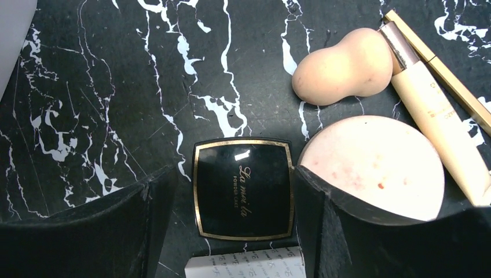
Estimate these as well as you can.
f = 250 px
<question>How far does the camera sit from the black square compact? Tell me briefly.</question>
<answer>Around 15.3 cm.</answer>
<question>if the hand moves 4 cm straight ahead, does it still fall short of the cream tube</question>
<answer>No.</answer>
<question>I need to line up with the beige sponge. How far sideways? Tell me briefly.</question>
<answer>For the beige sponge: 6.1 cm right.</answer>
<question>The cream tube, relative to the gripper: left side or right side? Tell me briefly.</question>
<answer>My answer: right.</answer>
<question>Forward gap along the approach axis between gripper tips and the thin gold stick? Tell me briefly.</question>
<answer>4.7 cm forward.</answer>
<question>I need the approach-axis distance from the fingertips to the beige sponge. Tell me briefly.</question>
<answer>Looks like 3.5 cm.</answer>
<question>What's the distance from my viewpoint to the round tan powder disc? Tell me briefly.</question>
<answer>About 15.2 cm from the camera.</answer>
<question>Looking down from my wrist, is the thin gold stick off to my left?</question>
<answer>No.</answer>
